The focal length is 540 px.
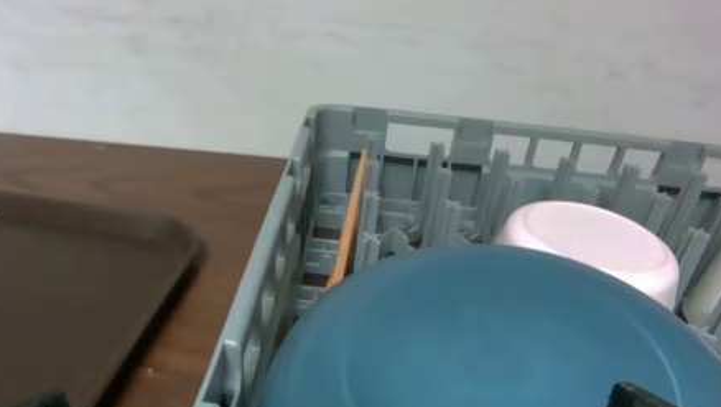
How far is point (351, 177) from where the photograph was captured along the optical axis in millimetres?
508

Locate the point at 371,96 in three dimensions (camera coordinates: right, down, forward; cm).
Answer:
(1.0, -11.6, 59.2)

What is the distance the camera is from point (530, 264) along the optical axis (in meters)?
0.236

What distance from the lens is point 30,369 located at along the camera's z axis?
0.296 metres

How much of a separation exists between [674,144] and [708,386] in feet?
1.140

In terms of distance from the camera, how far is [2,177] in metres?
0.508

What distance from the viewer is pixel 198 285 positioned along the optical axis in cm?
39.3

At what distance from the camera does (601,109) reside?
1.967 ft

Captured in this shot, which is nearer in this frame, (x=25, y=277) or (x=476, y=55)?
(x=25, y=277)

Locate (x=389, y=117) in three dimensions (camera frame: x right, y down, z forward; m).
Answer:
(0.025, -0.076, 0.489)

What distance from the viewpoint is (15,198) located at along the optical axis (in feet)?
1.481

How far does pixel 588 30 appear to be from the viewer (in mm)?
566

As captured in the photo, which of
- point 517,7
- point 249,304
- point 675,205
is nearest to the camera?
point 249,304

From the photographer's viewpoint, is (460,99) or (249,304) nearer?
(249,304)

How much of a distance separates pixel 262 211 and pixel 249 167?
0.106 metres

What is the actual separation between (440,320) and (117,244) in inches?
12.40

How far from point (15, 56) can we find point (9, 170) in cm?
13.9

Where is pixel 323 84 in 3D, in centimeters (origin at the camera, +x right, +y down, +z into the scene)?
(-4.1, -12.8, 58.7)

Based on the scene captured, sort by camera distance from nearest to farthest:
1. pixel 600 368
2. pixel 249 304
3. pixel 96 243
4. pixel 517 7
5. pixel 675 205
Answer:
pixel 600 368 → pixel 249 304 → pixel 96 243 → pixel 675 205 → pixel 517 7

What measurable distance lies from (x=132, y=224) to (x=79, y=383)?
176mm

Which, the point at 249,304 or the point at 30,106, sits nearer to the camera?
the point at 249,304

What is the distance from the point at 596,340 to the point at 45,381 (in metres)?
0.289

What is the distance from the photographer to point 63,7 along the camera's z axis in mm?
551
